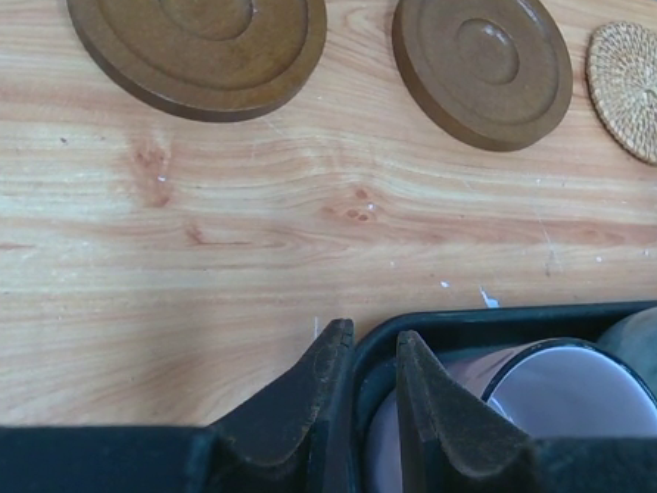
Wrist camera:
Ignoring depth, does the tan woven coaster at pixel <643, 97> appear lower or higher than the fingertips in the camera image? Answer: higher
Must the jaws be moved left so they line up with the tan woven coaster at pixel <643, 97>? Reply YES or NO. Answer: NO
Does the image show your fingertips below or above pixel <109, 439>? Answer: above
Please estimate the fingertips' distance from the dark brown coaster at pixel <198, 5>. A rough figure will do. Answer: 182mm
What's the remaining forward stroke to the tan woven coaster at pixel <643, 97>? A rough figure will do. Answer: 236mm
